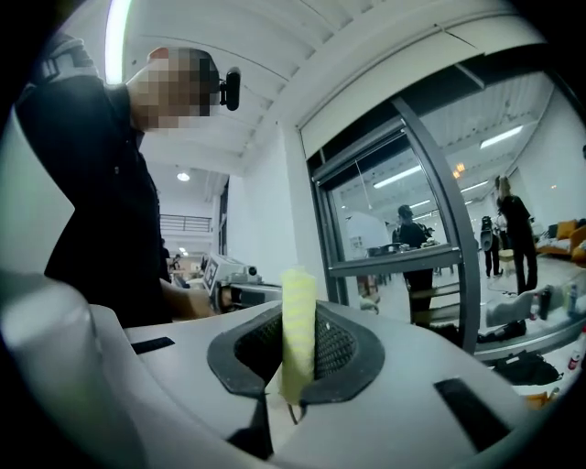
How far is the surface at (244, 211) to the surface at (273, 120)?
approx. 1.252 m
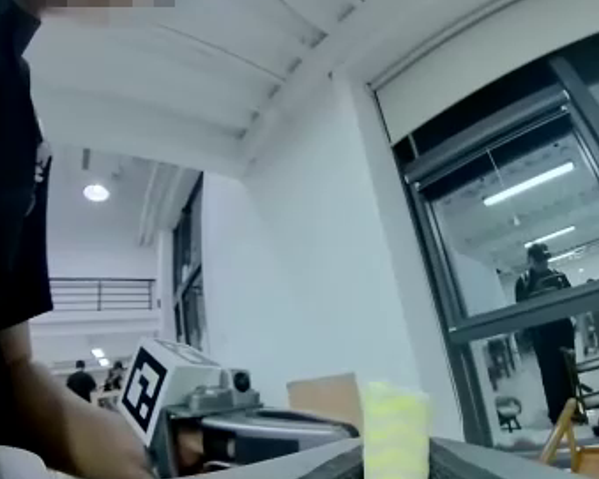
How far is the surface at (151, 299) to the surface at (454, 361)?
approx. 6.958 m
